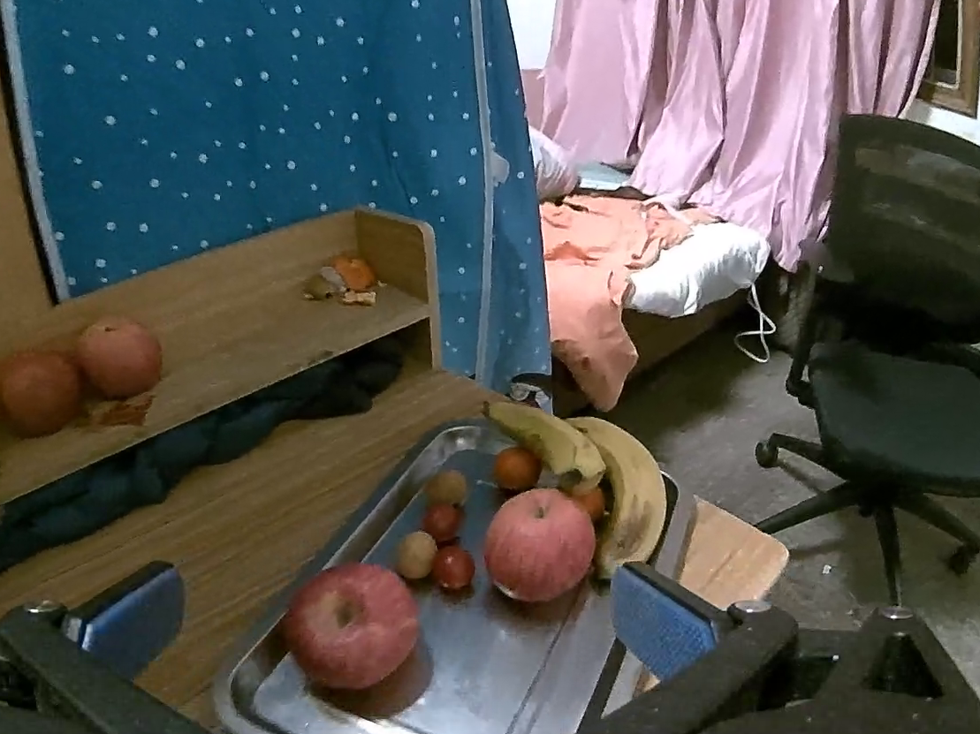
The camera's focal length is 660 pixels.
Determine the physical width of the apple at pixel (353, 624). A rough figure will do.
Edge to edge, the apple at pixel (353, 624) spans 7 centimeters.
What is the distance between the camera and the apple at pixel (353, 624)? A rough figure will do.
The camera sees the apple at pixel (353, 624) at a depth of 32 centimeters.
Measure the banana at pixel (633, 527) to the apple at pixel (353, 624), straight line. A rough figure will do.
Taking depth into account, the banana at pixel (633, 527) and the apple at pixel (353, 624) are 18 centimeters apart.
